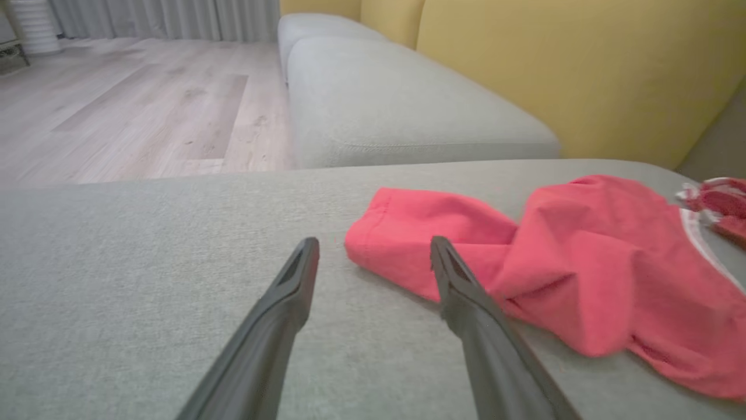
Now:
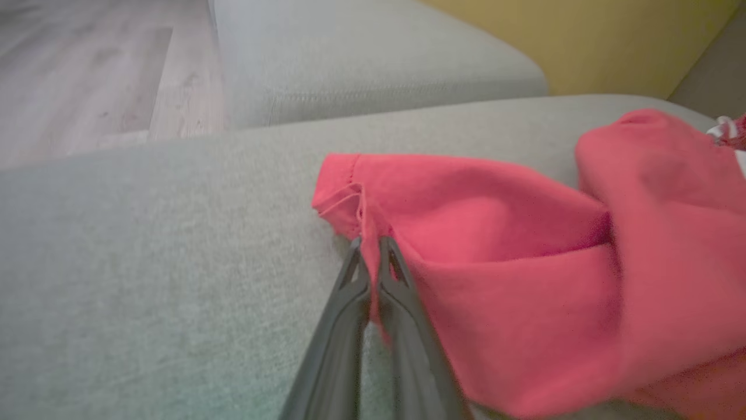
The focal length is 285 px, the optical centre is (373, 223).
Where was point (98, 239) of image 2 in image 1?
[250, 220]
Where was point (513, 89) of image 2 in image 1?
[527, 150]
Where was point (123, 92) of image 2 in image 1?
[205, 126]
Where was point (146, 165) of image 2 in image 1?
[267, 185]
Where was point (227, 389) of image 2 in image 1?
[322, 291]
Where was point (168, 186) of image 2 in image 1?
[282, 198]
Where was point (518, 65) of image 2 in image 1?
[533, 131]
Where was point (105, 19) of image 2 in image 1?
[194, 64]
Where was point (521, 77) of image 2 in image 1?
[534, 141]
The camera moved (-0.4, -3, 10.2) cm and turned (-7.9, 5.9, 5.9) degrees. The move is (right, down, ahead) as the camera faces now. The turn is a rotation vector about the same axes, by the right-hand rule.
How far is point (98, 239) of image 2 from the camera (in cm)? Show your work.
In image 1: (250, 220)
Lens distortion: too large to triangulate
Depth by eye: about 12.6 cm
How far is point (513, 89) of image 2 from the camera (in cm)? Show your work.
In image 1: (527, 150)
Lens distortion: small
Corrected for the turn = (527, 150) rotated by (7.9, -5.9, -5.9) degrees = (487, 97)
Shift in x = 487 - 513 = -26 px
Pixels from centre = 487 - 373 = 114 px
Depth = (focal length * move right - pixels from centre * move ahead) / shift = (285 * (-0.4) - 114 * 10.2) / (-26) = (-114 - 1162.8) / (-26) = -1276.8 / (-26) = 49.1 cm
